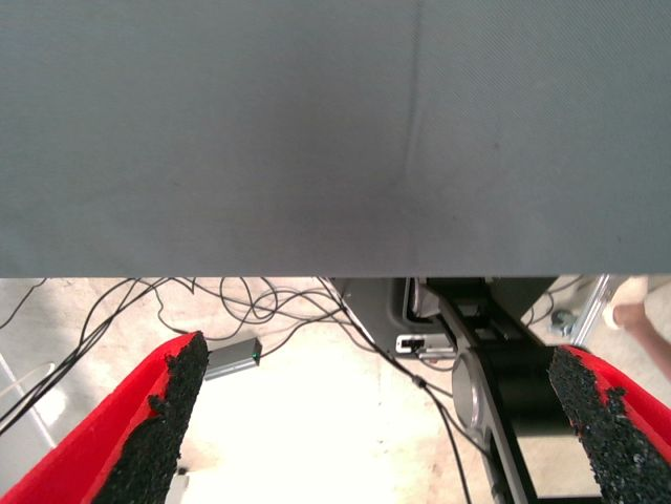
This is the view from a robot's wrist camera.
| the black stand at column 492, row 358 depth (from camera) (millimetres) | 547 |
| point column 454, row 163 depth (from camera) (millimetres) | 219 |
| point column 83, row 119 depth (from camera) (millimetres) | 201 |
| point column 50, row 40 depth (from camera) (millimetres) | 182 |
